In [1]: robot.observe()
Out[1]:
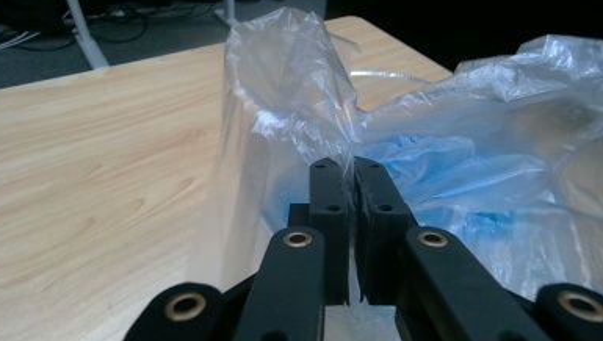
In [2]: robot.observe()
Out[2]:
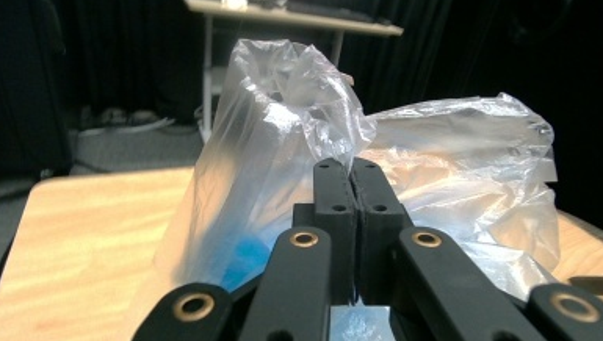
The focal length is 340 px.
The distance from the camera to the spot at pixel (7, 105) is 116.3 cm.
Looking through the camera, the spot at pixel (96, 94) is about 190.3 cm away.
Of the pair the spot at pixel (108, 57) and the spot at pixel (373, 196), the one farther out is the spot at pixel (108, 57).
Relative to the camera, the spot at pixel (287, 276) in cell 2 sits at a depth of 6.0 cm.
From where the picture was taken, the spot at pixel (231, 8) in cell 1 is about 188.1 cm away.
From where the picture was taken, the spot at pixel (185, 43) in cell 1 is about 174.6 cm away.
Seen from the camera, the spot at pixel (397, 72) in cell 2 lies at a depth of 241.5 cm.
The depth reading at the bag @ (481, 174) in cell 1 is 17.1 cm.
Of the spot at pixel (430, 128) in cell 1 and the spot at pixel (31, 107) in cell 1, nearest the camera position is the spot at pixel (430, 128) in cell 1.
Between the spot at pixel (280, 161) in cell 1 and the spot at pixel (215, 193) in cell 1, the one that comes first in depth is the spot at pixel (280, 161) in cell 1.
